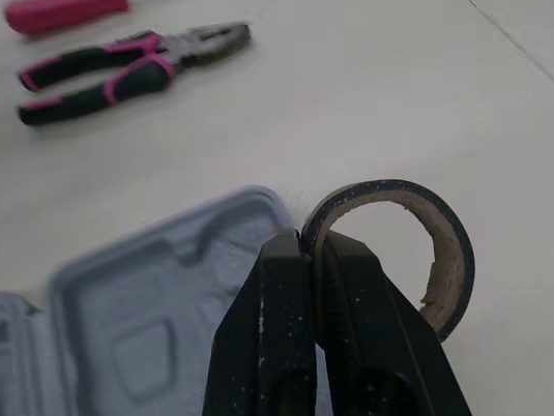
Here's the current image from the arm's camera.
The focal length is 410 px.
Looking through the camera, the surface at (401, 186) is about 85 millimetres away.
The image puts the red-handled screwdriver located at (103, 1) at a depth of 298 millimetres.
The z-distance from the camera to the black tape roll located at (437, 238) is 88 millimetres.
Looking through the camera, the surface at (398, 169) is about 221 millimetres away.
